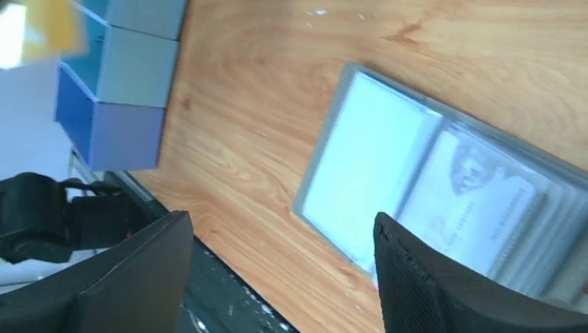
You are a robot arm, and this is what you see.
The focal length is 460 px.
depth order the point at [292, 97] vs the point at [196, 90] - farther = point at [196, 90]
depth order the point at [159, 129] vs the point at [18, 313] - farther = point at [159, 129]
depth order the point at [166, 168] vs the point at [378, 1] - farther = point at [166, 168]
